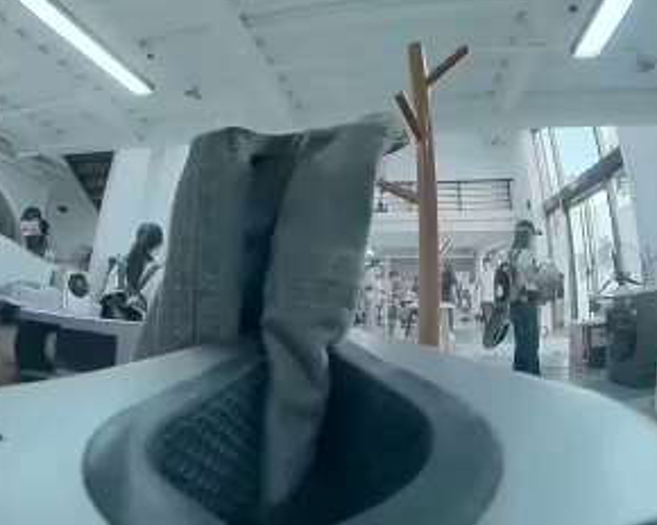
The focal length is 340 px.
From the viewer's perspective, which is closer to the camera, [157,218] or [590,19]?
[590,19]

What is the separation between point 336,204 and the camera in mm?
101

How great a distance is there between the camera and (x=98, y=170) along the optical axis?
12.793 feet

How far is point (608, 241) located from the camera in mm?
3604

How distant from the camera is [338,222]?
101 mm

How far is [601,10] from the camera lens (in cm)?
109.1

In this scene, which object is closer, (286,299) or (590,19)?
(286,299)

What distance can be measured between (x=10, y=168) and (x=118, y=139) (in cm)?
201.6

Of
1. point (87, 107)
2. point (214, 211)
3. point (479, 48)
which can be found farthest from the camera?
point (87, 107)

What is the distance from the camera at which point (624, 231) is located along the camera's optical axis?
3282 millimetres

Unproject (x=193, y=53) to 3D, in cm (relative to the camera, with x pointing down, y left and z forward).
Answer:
(-155.4, 104.7, 214.9)

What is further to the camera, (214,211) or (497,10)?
(497,10)

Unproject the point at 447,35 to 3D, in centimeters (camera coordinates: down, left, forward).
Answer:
(-146.0, -83.1, 186.9)

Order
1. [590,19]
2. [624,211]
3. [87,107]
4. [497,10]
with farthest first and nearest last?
1. [624,211]
2. [87,107]
3. [497,10]
4. [590,19]

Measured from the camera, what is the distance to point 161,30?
1.877 m

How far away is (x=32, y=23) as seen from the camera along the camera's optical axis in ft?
5.458

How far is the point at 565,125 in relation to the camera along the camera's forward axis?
96.57 inches

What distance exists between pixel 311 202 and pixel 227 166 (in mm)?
28

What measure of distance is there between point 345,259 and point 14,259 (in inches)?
8.18

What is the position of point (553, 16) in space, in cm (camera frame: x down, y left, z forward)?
(-131.5, -136.0, 143.9)

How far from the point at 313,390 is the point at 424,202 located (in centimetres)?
47.2

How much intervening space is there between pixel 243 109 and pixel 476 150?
14.068 feet

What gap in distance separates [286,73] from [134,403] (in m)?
2.845
